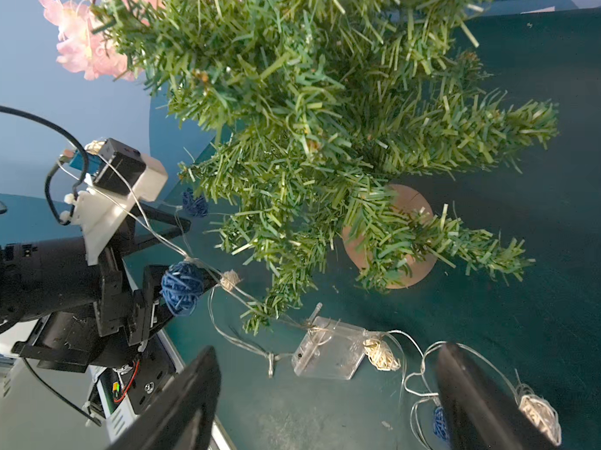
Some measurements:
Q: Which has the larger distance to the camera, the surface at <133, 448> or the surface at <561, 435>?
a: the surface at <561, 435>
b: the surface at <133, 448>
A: a: the surface at <561, 435>
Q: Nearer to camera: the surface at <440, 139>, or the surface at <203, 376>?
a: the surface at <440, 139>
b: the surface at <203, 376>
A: b: the surface at <203, 376>
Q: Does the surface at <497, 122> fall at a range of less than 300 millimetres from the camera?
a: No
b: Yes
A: b: Yes
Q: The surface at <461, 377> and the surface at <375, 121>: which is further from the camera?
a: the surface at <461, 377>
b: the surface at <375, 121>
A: b: the surface at <375, 121>
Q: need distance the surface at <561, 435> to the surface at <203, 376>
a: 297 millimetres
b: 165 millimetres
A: a: 297 millimetres
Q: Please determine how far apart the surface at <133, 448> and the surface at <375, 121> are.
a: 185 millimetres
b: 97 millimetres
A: a: 185 millimetres
